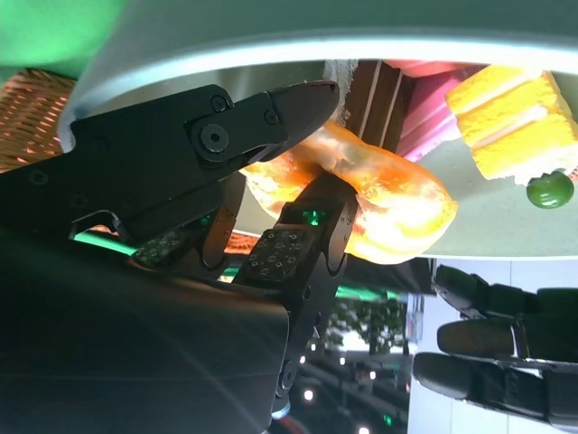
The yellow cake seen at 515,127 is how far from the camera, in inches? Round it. About 4 in.
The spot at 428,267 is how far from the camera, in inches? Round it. About 46 in.
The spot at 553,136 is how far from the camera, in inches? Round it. About 4 in.
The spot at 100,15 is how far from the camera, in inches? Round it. About 7 in.
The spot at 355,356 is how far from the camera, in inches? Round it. About 202 in.
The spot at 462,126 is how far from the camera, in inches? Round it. About 5 in.
